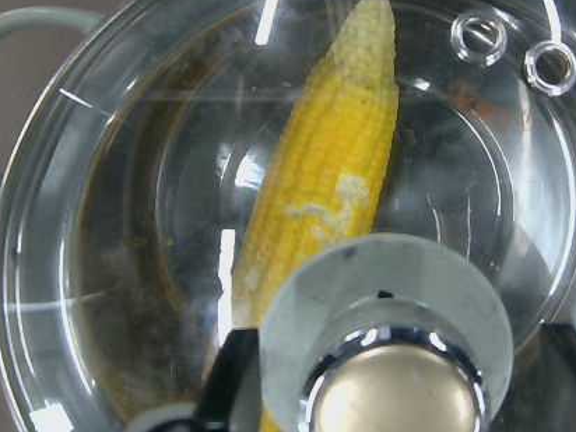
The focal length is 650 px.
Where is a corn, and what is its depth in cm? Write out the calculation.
Pixel: (320, 190)
Opposite edges: (276, 150), (380, 185)
Span in pixels = √((380 − 276)² + (185 − 150)²) = 110 px
Actual span ≈ 4.1 cm
Depth = focal length × actual span ÷ span in pixels = 650 × 4.1 ÷ 110 = 24.2 cm
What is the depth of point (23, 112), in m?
0.32
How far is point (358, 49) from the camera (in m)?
0.23
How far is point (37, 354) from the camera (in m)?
0.20
